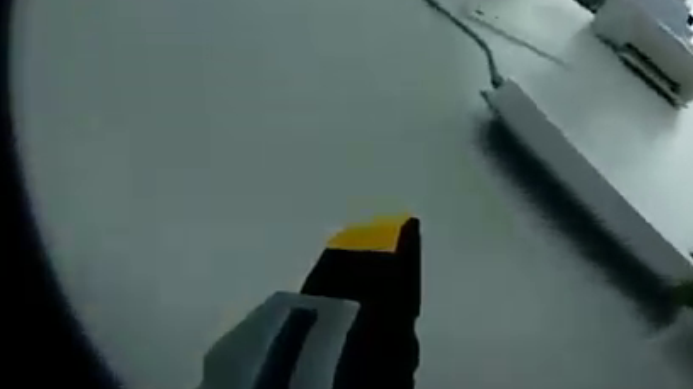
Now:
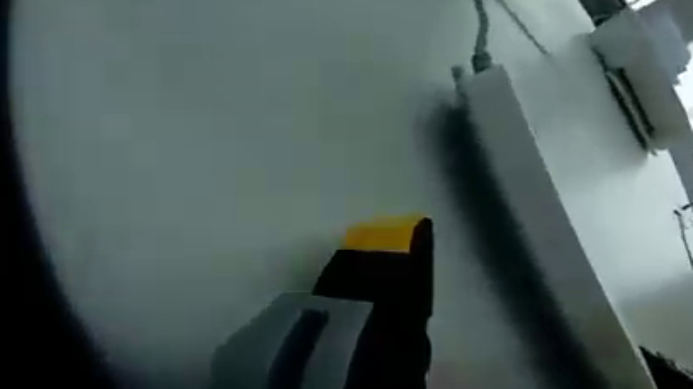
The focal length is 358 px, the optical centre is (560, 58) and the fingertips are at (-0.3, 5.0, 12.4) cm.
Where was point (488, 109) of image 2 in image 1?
[517, 116]
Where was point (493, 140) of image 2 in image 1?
[529, 137]
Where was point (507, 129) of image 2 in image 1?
[537, 129]
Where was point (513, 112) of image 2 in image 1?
[538, 117]
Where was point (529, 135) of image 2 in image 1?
[558, 132]
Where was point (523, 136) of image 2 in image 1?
[554, 133]
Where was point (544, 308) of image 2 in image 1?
[608, 244]
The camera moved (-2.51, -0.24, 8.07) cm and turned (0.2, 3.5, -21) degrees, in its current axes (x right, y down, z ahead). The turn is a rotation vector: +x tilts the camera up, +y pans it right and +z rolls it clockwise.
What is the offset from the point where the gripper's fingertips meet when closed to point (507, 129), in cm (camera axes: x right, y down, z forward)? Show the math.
In image 1: (537, 129)
Lens distortion: too large to triangulate
Depth ≈ 16.9 cm
Right of the camera = (x - centre x) · depth / focal length = (507 - 560) · 16.9 / 358 = -2.5 cm
Down from the camera = (y - centre y) · depth / focal length = (129 - 58) · 16.9 / 358 = 3.4 cm
From the fingertips = (right, down, depth) - fingertips = (-2.5, 3.4, 16.9) - (-0.3, 5.0, 12.4) = (-2.2, -1.6, 4.5) cm
Between the fingers? no
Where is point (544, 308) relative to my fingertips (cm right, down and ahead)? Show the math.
In image 1: (608, 244)
Lens distortion: too large to triangulate
Depth ≈ 18.2 cm
Right of the camera ≈ -1.0 cm
Down from the camera ≈ 15.5 cm
From the fingertips = (right, down, depth) - fingertips = (-1.0, 15.5, 18.2) - (-0.3, 5.0, 12.4) = (-0.7, 10.5, 5.8) cm
Between the fingers? no
